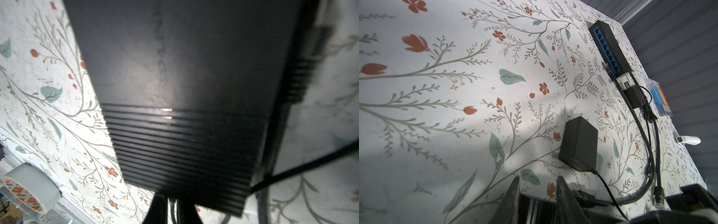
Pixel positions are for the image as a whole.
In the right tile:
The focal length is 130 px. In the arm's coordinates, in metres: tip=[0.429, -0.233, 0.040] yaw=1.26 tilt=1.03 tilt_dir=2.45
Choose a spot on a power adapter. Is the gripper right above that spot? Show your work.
Power adapter: pixel (578, 147)
Where the gripper would land: (523, 183)
Gap right in the image ≈ 0.049 m
Gap up in the image ≈ 0.030 m
Image right, in the arm's axes = (cos(yaw), sin(yaw)) = (cos(1.26), sin(1.26)) = (0.306, 0.952)
Image up, in the arm's axes = (-sin(yaw), cos(yaw)) = (-0.952, 0.306)
Move = gap right × image right + gap up × image up = 0.049 × (0.306, 0.952) + 0.030 × (-0.952, 0.306) = (-0.014, 0.056) m
New position = tip + move = (0.429, -0.233) + (-0.014, 0.056) = (0.415, -0.177) m
Length of the move = √((-0.014)² + 0.056²) = 0.058 m
Lined up (within 0.02 m)? 0.058 ≥ 0.02, so no
